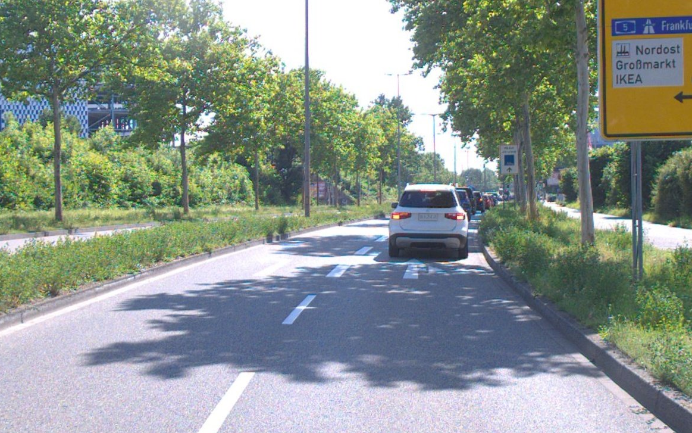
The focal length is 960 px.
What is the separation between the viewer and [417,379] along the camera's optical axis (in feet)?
26.1

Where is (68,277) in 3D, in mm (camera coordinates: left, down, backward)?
(3605, 746, -12510)

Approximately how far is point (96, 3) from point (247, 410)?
3180 cm

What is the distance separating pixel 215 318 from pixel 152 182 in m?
65.6

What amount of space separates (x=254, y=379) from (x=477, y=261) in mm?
13685

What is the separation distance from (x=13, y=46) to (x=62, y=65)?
5.99 meters

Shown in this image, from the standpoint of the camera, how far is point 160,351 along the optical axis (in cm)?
932

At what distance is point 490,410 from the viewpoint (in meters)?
6.90

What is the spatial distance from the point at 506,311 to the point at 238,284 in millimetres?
4964

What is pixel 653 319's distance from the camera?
9698 mm

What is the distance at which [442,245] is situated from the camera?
69.5 ft

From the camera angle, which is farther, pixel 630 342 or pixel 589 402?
pixel 630 342

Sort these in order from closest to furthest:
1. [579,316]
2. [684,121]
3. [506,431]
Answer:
[506,431] → [579,316] → [684,121]

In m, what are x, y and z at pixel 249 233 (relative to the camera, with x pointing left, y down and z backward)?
(2.59, 0.44, -25.84)

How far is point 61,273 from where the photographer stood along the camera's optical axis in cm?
1245

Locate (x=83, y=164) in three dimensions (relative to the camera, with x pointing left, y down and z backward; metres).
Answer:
(18.75, -3.53, -68.49)

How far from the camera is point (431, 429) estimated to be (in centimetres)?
632

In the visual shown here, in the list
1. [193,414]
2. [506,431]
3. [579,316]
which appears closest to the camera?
[506,431]

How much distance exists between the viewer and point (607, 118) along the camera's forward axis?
1409 centimetres

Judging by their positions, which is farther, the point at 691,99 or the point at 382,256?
the point at 382,256

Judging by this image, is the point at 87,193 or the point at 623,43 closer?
the point at 623,43

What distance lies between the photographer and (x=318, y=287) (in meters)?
15.4

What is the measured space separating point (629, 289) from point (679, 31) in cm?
393
